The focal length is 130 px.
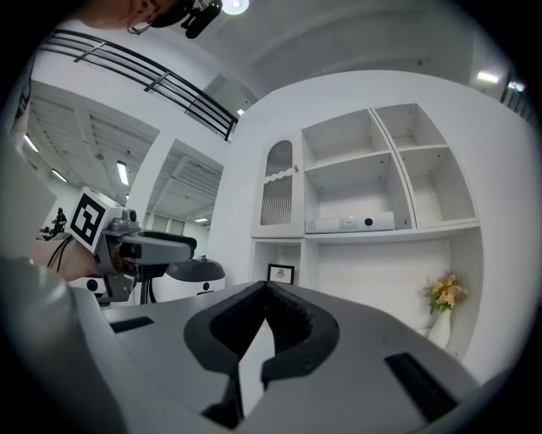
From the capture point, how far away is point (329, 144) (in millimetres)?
733

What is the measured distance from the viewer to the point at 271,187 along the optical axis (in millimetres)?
673

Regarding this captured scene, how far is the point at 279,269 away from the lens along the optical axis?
69.0 centimetres

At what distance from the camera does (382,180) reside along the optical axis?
532 millimetres

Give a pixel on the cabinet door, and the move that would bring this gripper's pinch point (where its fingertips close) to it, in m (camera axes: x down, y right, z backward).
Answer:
(278,188), offset (-0.200, 0.049, -0.534)

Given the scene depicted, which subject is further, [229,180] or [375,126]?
[229,180]

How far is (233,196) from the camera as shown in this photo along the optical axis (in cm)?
136.6

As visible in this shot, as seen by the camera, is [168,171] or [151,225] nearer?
[168,171]

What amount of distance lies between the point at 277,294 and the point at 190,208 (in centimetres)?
519.6

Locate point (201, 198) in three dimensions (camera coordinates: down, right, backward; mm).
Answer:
(-551, -2028, -3490)

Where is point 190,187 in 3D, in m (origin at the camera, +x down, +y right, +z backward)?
(-0.720, -1.913, -2.777)

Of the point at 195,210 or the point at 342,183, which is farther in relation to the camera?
the point at 195,210

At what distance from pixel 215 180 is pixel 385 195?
2.747 m

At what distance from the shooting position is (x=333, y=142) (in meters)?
0.715

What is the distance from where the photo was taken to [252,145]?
143.0 cm

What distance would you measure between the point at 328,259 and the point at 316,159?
25.76 inches

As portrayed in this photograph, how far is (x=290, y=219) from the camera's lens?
54.9 centimetres

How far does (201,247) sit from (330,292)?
21.403ft
